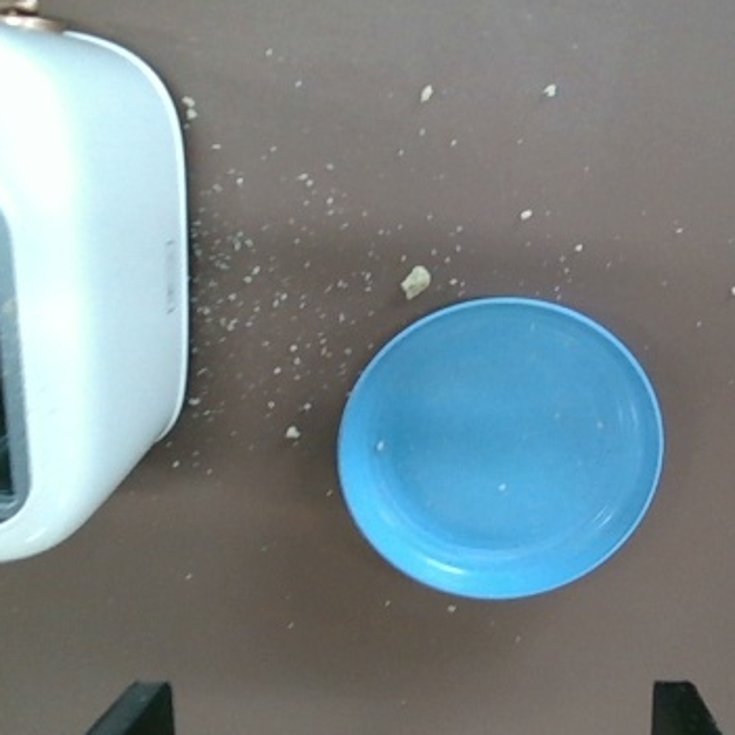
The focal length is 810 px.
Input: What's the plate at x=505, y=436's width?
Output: 7.7 inches
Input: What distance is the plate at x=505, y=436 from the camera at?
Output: 20.0 inches
